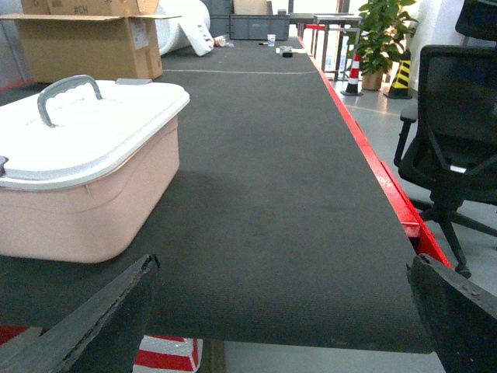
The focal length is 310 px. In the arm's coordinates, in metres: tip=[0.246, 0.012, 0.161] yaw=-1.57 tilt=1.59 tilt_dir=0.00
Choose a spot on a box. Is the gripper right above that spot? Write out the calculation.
Box: pixel (85, 193)
Where the gripper would land: below the picture
Offset right in the picture ≈ -0.185 m
Offset up in the picture ≈ 0.200 m
Picture right, in the arm's axes = (cos(yaw), sin(yaw)) = (cos(-1.57), sin(-1.57)) = (0.001, -1.000)
Picture up, in the arm's axes = (-sin(yaw), cos(yaw)) = (1.000, 0.001)
Move = offset right × picture right + offset up × picture up = -0.185 × (0.001, -1.000) + 0.200 × (1.000, 0.001) = (0.200, 0.185) m
Goal = tip + move = (0.246, 0.012) + (0.200, 0.185) = (0.446, 0.197) m
Distance to move = √(0.200² + 0.185²) = 0.272 m
Lined up (within 0.02 m)? 0.272 ≥ 0.02, so no
